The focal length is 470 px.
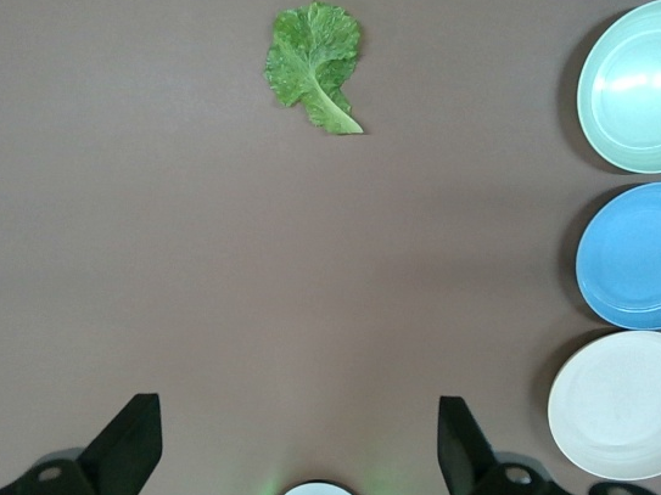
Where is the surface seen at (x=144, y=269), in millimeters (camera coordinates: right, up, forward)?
(-263, -31, 665)

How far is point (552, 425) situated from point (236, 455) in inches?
18.54

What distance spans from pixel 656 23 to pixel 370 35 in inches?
13.16

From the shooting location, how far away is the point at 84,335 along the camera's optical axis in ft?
2.276

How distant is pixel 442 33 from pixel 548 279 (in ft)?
1.154

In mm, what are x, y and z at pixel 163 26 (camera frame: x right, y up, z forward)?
(-209, 278, 586)

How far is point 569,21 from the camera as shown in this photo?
56.4 centimetres

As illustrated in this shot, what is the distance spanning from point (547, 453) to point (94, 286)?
713 mm

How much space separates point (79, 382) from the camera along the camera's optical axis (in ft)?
2.340

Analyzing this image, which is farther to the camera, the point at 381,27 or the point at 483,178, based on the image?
the point at 483,178

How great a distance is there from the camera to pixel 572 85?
1.907 feet

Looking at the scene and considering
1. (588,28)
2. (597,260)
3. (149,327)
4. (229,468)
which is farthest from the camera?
(229,468)

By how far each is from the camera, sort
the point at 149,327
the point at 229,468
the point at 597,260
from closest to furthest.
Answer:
the point at 597,260
the point at 149,327
the point at 229,468

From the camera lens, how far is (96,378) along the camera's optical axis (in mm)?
710

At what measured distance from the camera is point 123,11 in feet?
1.914

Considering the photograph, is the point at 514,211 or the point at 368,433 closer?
the point at 514,211

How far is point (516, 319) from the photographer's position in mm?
658

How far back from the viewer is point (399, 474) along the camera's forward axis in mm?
727

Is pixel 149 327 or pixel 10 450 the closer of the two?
pixel 149 327

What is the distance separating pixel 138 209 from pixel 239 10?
293 mm

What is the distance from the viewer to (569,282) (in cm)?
64.2

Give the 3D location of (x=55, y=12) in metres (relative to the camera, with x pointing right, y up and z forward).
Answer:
(-0.347, 0.297, 0.587)

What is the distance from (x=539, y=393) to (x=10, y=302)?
786 millimetres
